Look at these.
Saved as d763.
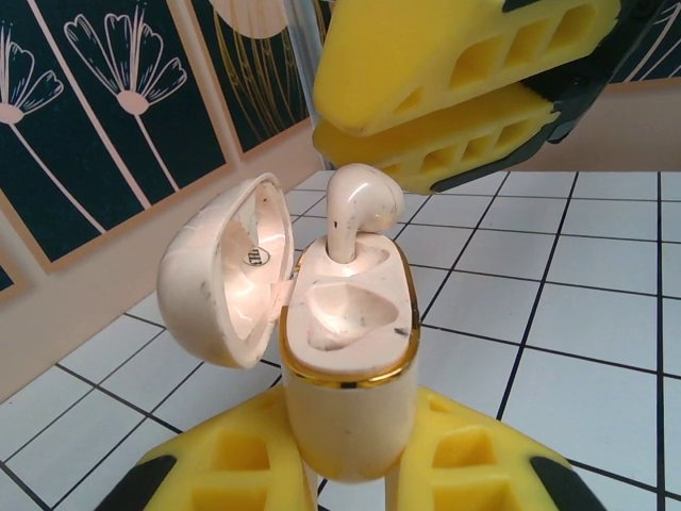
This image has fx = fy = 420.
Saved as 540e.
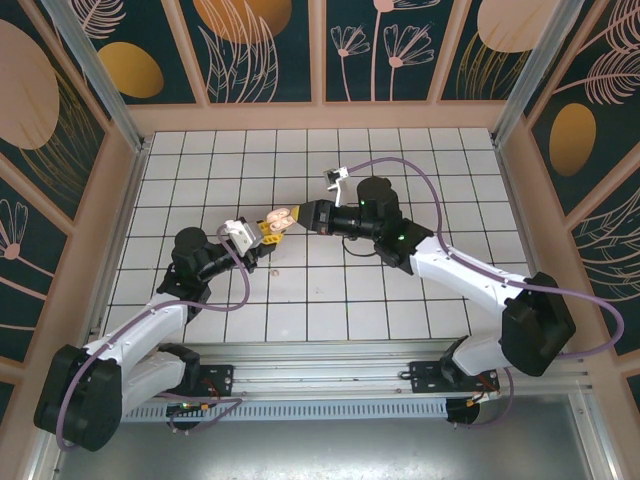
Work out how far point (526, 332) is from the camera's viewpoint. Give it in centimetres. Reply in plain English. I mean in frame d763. Depth: 39.1cm.
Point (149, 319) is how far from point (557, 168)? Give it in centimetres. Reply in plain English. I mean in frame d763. It comes to 68.1cm.
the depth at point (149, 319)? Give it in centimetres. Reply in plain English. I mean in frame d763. Roughly 55.6cm.
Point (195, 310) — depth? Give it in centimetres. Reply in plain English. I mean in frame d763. Depth: 7.0cm.
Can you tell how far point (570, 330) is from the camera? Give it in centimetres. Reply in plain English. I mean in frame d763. Estimated at 37.9cm.
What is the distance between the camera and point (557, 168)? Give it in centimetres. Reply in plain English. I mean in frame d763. Approximately 70.9cm.
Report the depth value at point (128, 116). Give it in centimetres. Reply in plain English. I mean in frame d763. Roughly 56.3cm.
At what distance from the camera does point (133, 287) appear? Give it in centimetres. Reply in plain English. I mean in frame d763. Estimated at 59.5cm.
